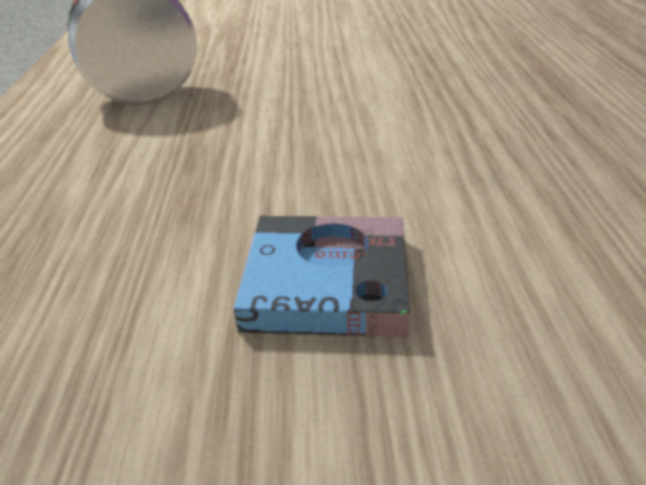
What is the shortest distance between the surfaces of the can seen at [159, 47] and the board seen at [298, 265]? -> Roughly 0.189 m.
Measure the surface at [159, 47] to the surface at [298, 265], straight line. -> Roughly 0.236 m.
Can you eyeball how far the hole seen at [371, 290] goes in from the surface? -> Roughly 0.008 m.
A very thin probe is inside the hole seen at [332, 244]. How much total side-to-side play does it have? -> Roughly 0.033 m.
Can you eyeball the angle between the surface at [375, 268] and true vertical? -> Roughly 90 degrees.
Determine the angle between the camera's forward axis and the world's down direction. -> Roughly 53 degrees.
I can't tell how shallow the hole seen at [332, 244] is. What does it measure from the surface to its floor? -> Roughly 0.008 m.
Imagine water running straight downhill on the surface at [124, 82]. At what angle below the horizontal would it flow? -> Roughly 90 degrees.
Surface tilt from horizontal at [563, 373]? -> Roughly 0 degrees.
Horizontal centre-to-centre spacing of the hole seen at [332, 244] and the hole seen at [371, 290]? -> Roughly 0.035 m.
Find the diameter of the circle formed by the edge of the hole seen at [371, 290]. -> Roughly 0.013 m.
